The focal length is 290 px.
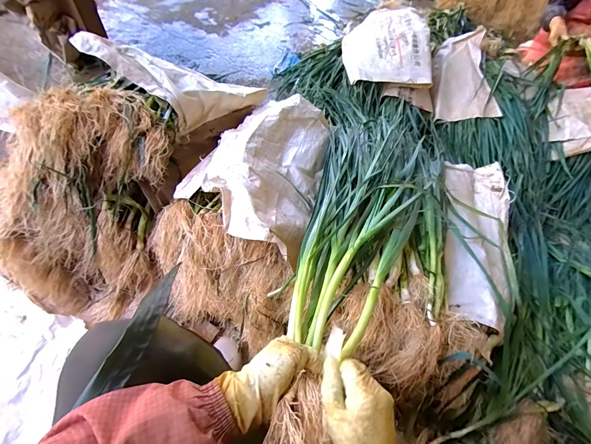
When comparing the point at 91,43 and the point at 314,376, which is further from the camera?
the point at 91,43

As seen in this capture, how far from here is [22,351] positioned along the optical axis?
0.666 meters

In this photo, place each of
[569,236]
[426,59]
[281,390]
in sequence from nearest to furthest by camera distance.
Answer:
[281,390] < [569,236] < [426,59]

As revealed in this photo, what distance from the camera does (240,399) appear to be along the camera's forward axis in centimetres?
30.7

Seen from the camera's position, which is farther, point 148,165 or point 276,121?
point 276,121

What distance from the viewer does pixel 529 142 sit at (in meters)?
1.075

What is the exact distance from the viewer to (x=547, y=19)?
1.406 meters

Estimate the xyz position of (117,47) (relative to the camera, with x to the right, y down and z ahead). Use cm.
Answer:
(-44.8, -43.9, 73.3)

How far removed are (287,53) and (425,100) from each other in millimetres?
798

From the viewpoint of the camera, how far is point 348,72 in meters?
1.109

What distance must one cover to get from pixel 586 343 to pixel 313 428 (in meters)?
0.789

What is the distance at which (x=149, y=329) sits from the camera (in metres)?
0.358

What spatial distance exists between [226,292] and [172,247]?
158 mm

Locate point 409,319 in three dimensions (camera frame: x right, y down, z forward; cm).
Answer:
(19.2, 16.5, 49.3)

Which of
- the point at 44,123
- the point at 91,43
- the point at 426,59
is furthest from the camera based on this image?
the point at 426,59

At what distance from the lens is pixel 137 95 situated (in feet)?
2.148

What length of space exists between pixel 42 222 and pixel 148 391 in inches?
20.26

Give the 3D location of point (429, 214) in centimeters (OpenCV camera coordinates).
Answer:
(28.2, -1.5, 61.2)

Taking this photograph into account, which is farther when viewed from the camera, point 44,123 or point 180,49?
point 180,49

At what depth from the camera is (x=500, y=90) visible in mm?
1136

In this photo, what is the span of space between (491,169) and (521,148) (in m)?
0.332

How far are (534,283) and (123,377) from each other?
0.968m

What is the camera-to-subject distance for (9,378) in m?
0.631
